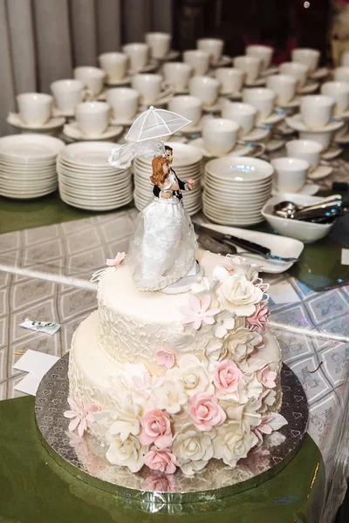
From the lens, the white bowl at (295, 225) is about 1.90 metres away.
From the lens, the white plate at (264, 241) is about 1.89 metres away.
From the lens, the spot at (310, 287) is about 1.77 metres away.
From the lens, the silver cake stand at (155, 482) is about 1.34 metres away.
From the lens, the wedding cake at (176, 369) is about 1.35 metres away.
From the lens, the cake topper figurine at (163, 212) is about 1.36 metres away.
